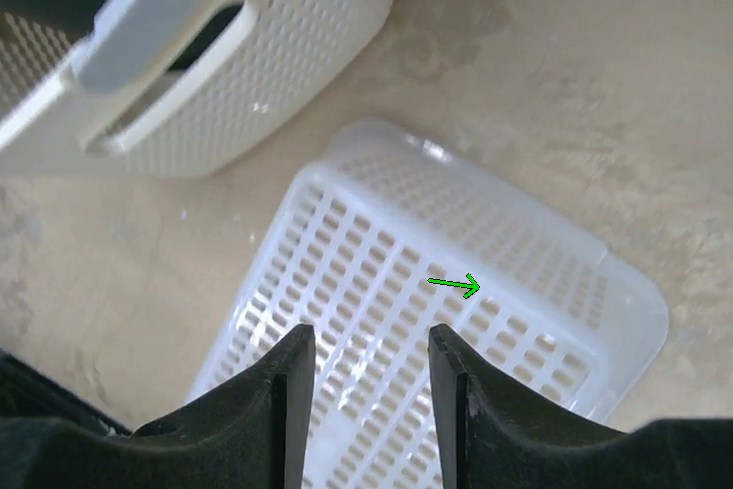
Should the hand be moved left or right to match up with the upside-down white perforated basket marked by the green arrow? right
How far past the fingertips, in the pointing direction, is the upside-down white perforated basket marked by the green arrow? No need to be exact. roughly 3 inches
